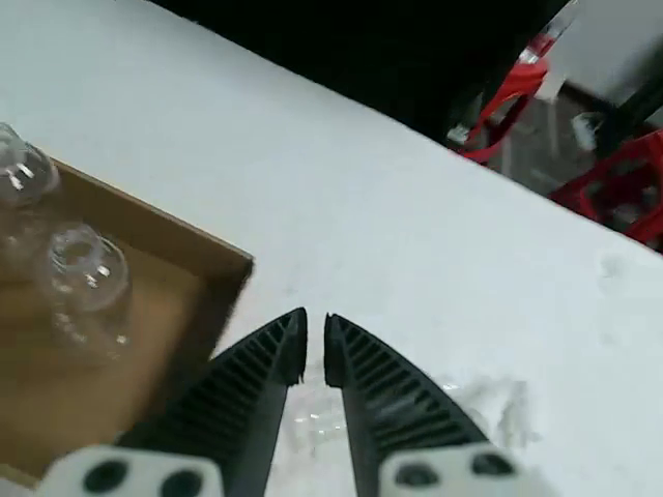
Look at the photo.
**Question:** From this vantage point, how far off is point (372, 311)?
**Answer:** 357 mm.

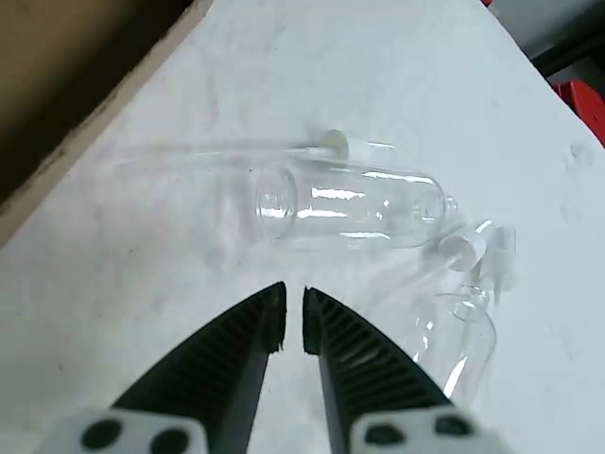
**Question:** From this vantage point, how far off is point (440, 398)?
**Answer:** 86 mm.

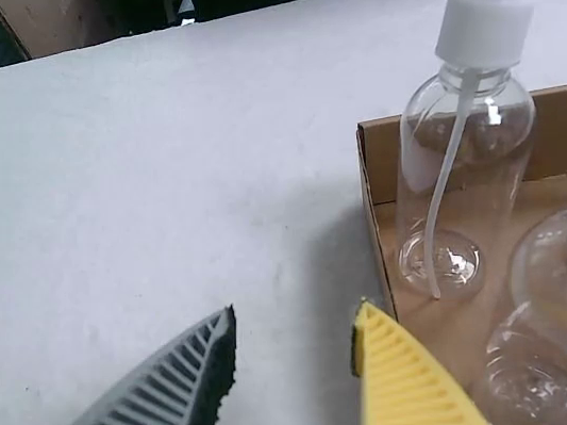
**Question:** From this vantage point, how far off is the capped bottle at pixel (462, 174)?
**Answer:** 198 mm.

